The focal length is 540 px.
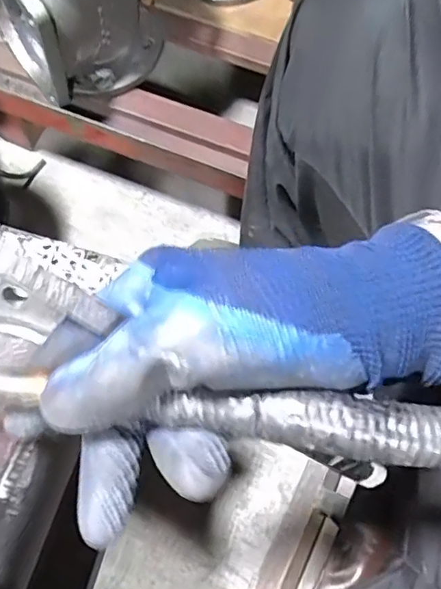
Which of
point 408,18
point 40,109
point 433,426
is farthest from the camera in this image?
point 40,109

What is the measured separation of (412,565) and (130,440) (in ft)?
0.677

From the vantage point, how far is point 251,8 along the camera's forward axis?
0.739 meters

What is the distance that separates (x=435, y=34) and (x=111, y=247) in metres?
0.522

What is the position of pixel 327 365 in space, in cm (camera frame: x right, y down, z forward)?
(3.5, 2.3, 18.2)

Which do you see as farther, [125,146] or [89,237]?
[89,237]

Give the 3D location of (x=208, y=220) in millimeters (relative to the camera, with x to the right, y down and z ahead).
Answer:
(-20, -106, 767)

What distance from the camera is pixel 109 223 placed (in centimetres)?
76.0

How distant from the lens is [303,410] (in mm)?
187

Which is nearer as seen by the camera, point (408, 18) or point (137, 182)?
point (408, 18)

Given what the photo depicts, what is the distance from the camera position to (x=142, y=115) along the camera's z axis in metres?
0.681

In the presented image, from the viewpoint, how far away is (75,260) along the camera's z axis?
0.507 m

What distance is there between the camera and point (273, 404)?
18.9 centimetres

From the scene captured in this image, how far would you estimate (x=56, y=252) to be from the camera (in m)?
0.508

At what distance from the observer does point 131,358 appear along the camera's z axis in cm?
17.4

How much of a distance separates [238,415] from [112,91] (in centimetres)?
59.2

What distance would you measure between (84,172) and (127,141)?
0.169 meters

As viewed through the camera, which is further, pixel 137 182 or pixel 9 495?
pixel 137 182

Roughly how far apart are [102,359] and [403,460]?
106 mm

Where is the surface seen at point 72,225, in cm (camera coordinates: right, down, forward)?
(-21.5, -10.0, 75.3)

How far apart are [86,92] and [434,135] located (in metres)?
0.488

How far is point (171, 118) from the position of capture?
67.6 cm

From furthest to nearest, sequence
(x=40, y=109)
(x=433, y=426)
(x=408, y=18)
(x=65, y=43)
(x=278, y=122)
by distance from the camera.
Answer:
(x=40, y=109), (x=65, y=43), (x=278, y=122), (x=408, y=18), (x=433, y=426)
